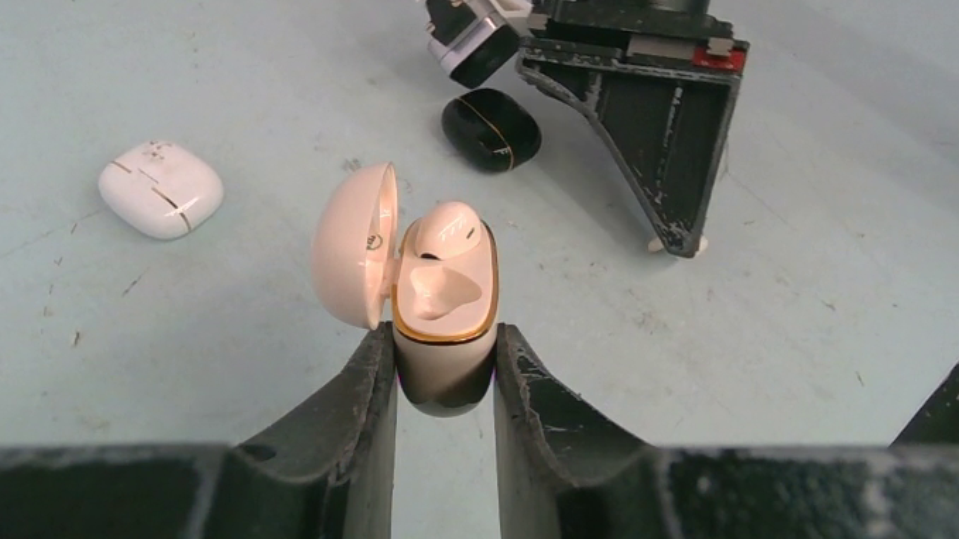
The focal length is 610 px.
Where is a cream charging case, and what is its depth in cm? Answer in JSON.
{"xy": [442, 291], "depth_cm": 13.0}
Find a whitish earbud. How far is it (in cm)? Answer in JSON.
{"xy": [447, 237], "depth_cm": 13.8}
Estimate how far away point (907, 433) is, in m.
0.267
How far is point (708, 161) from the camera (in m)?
0.271
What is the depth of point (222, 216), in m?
0.300
